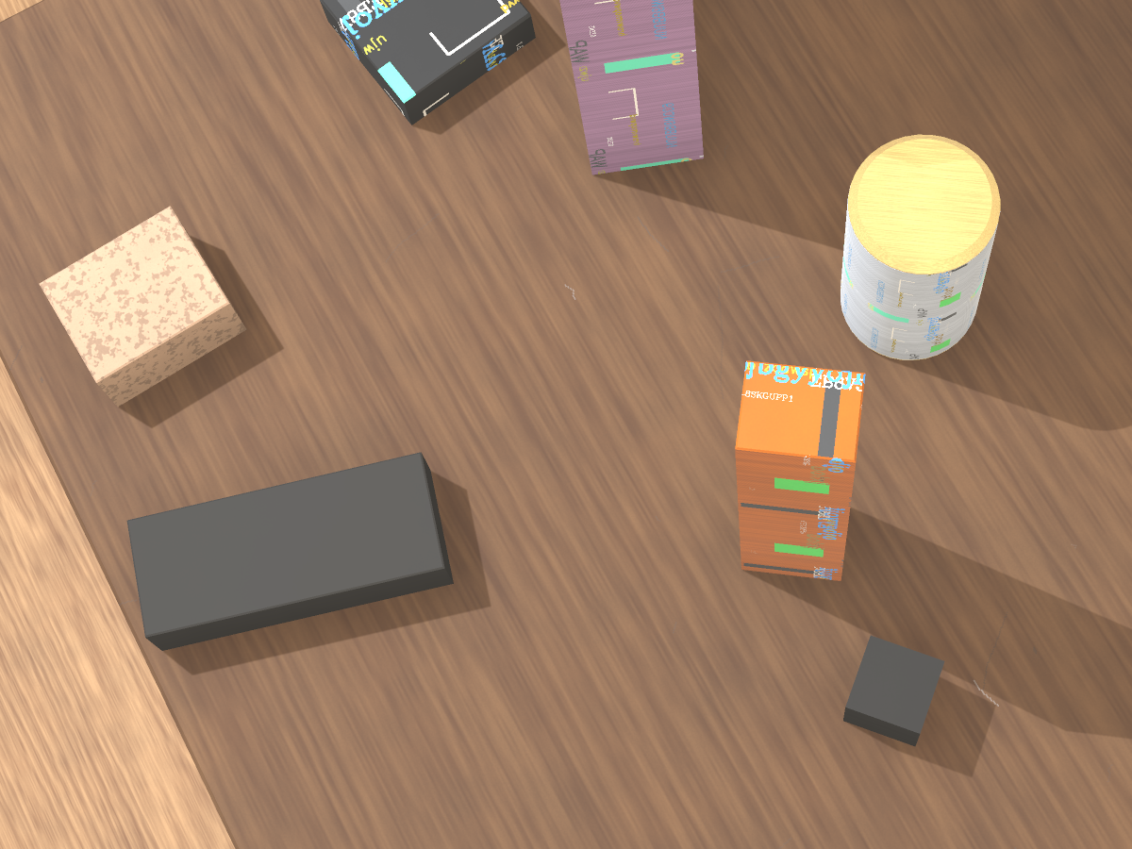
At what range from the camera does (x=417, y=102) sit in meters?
1.12

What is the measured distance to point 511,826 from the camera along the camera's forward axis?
3.377 ft

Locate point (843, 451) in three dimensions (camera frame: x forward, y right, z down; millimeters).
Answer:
(865, 107, 10)

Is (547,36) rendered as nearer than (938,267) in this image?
No

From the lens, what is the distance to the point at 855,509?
1060 millimetres

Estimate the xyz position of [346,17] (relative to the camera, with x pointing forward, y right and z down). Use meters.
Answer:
(1.132, -0.111, -0.206)

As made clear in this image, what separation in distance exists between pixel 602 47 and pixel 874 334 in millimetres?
191

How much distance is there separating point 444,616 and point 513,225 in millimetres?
201

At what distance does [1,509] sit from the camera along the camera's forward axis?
6.036 ft

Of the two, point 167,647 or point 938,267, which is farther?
point 167,647

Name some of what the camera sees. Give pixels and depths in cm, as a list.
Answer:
- cube [892, 690]: 99.8 cm
- can [917, 245]: 96.8 cm

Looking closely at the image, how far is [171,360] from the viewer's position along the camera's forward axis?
1.10 metres

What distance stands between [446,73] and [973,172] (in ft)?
0.94

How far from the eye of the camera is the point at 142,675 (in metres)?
1.79

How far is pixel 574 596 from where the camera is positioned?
1.06 meters

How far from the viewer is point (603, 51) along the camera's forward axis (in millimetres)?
999

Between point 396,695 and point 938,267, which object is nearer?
point 938,267

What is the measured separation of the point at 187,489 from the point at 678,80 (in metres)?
0.31
